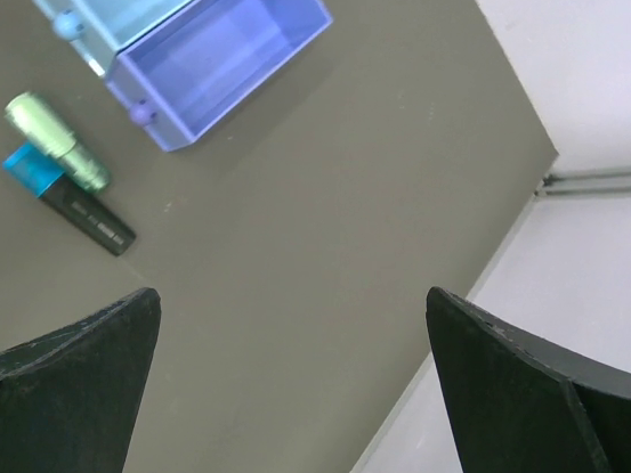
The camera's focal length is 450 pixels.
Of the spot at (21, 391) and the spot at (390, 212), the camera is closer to the spot at (21, 391).
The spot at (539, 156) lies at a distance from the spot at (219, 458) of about 57 centimetres.
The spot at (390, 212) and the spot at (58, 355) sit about 45 centimetres from each other.
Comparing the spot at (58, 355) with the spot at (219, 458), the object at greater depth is the spot at (219, 458).
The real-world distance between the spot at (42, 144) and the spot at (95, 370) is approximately 29 centimetres.
